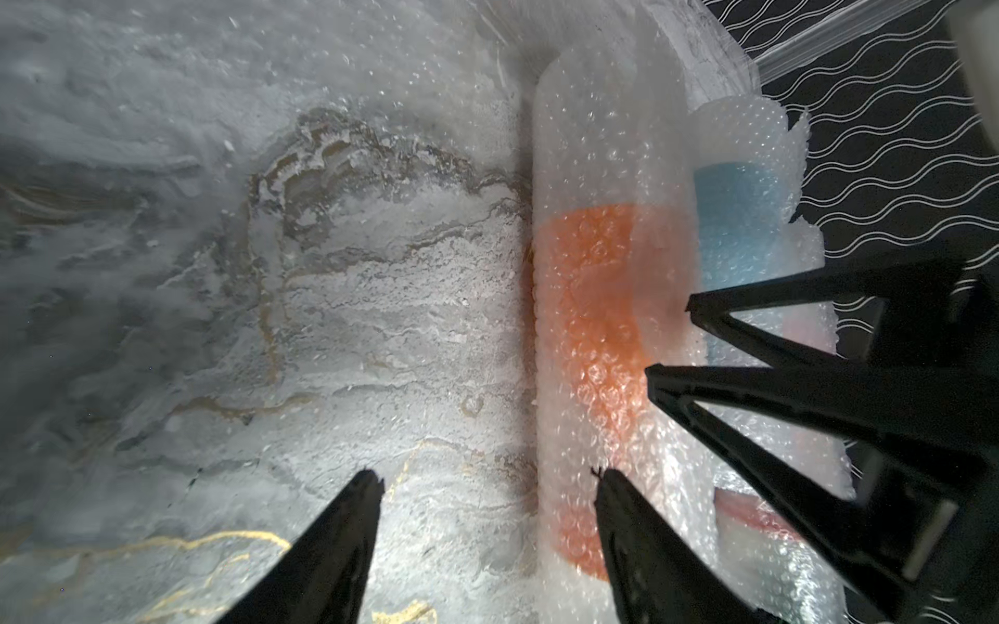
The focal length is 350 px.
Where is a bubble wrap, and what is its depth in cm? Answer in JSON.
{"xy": [615, 224], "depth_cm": 18.3}
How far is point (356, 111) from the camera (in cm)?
17.3
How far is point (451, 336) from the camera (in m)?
0.191
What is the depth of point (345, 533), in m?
0.076
